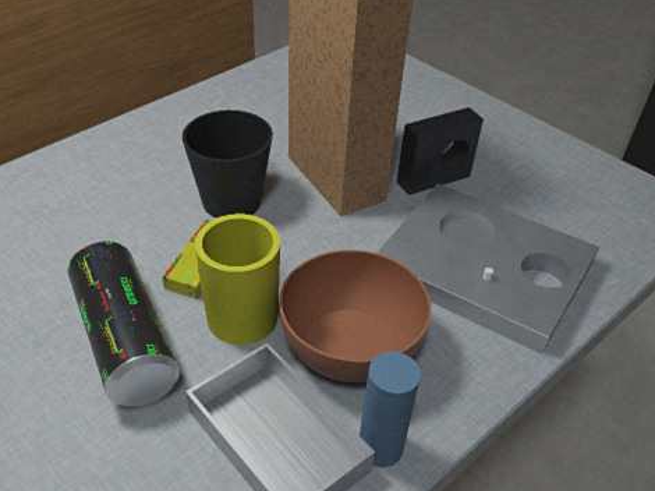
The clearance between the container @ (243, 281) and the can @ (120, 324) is 3.7 cm.
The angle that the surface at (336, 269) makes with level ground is 78 deg.
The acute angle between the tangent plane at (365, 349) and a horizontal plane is 0 deg.
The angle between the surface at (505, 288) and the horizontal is 0 deg.
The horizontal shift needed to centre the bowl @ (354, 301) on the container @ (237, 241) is 9.1 cm.
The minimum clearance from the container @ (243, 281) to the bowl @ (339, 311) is 0.5 cm.
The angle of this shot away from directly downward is 47 deg.
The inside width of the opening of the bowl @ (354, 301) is 10.7 cm.
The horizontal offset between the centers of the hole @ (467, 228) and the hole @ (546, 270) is 7.7 cm.
